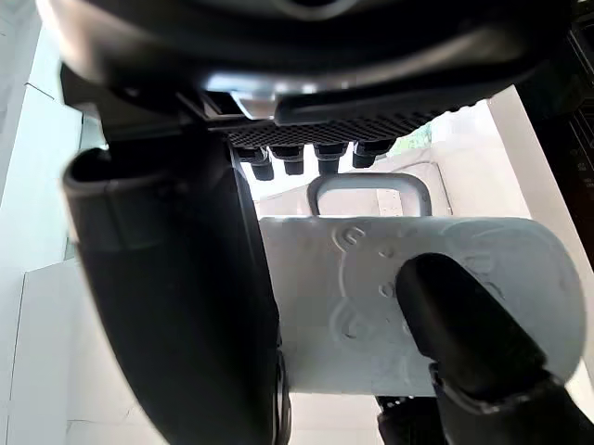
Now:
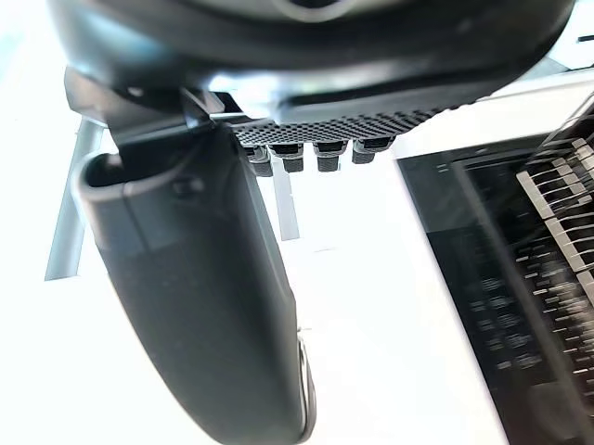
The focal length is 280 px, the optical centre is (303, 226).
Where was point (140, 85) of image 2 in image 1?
on the gripper
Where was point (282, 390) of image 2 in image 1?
on the gripper
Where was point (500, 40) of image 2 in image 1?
on the gripper
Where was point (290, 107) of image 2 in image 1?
on the gripper
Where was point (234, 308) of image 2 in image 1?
on the gripper
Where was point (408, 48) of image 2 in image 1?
on the gripper
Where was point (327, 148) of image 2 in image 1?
on the gripper
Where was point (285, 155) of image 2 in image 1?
on the gripper
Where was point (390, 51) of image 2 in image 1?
on the gripper
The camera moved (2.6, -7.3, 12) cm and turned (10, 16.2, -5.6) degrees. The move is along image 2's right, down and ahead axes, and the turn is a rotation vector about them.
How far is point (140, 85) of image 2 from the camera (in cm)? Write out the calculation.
Match in image 1: it moves with the camera, so can't triangulate
Estimated depth ≈ 4.5 cm
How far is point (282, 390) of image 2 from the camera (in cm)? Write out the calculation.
Match in image 1: it moves with the camera, so can't triangulate
Estimated depth ≈ 6.3 cm
